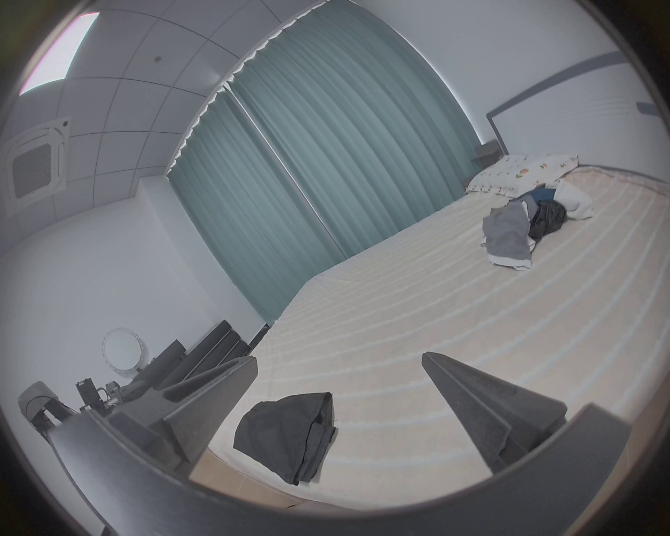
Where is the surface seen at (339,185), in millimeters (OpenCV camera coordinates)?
(48, -776, 1599)

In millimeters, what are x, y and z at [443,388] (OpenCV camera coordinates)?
(50, 55, 66)

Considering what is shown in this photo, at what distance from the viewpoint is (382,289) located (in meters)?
0.737

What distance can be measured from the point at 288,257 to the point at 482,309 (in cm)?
193.7

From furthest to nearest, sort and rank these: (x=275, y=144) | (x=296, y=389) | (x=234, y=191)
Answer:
1. (x=234, y=191)
2. (x=275, y=144)
3. (x=296, y=389)

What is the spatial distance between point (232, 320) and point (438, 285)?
2.434 meters

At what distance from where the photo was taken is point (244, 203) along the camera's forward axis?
1.888 m

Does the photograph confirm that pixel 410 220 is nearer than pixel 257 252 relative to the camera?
Yes

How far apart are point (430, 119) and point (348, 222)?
1.224 m

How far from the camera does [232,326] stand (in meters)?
2.135

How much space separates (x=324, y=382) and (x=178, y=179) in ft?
10.271

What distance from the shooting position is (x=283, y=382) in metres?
0.549

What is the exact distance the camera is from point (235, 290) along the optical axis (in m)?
2.381

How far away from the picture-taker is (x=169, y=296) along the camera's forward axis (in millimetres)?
1639

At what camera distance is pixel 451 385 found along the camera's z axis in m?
0.060

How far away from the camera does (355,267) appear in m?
1.231

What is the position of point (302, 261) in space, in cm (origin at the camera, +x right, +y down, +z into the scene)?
(-36.6, -7.5, 204.3)

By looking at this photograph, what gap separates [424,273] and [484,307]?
11.93 inches

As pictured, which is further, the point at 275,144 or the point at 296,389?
the point at 275,144

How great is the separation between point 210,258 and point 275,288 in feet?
3.445

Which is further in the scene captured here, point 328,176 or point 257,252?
point 257,252

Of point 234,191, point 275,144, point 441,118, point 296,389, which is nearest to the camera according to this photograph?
point 296,389

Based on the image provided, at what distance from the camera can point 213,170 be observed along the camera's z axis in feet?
5.891
